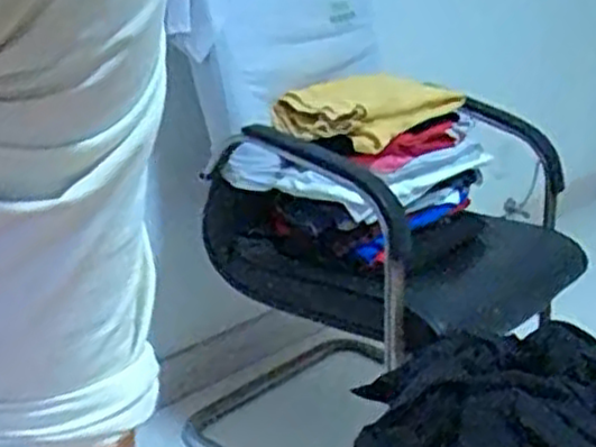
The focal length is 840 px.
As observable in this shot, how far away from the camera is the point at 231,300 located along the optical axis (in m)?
1.466

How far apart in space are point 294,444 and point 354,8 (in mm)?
835

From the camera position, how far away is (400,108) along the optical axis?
1.493 metres

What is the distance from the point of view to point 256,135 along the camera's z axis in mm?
1346

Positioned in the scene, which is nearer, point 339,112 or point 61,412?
point 61,412

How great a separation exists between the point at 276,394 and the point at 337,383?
134mm

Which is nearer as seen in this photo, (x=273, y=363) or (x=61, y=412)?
(x=61, y=412)

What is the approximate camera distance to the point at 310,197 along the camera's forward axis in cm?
139.5

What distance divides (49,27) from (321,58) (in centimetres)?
135.8

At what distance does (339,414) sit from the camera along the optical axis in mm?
1346

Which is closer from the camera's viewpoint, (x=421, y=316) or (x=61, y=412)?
(x=61, y=412)

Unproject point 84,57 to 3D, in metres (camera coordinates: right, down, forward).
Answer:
(-0.065, -0.051, 0.257)

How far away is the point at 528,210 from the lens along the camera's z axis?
2.332 metres

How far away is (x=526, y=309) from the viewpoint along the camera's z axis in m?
1.449

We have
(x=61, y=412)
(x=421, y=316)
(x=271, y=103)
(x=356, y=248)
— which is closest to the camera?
(x=61, y=412)

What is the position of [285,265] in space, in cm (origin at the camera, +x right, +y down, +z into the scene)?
(-2.1, 7.1, 141.0)

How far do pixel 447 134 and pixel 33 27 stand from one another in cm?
122.5

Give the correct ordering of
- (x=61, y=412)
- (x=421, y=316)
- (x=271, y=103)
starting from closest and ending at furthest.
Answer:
(x=61, y=412) < (x=421, y=316) < (x=271, y=103)

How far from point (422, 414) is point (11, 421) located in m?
0.481

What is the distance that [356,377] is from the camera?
4.283 feet

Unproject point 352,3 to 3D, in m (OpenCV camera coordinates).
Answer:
(0.109, -0.434, 1.650)

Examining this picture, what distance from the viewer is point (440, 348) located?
797 millimetres

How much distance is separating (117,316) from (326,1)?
4.518 feet
